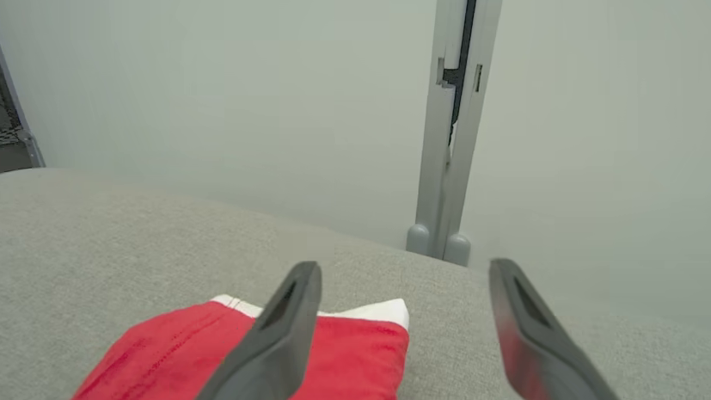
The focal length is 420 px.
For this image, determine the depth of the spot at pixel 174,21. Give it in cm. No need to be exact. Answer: 76 centimeters
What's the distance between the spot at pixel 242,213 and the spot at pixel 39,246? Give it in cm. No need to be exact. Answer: 18 centimeters
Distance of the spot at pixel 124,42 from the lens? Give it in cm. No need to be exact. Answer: 83 centimeters
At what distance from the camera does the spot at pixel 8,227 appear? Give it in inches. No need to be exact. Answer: 17 inches
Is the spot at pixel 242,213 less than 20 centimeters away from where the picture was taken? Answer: no
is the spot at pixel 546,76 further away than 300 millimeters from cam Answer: yes
